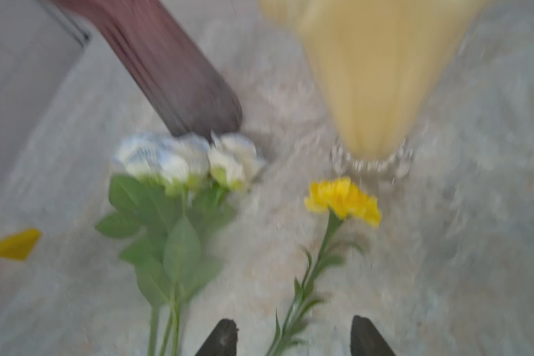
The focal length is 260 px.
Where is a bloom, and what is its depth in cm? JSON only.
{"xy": [338, 196], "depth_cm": 27.9}
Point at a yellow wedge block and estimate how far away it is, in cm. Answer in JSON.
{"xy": [15, 246], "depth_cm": 38.4}
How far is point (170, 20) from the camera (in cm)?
28.5
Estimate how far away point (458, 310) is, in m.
0.238
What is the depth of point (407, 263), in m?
0.264
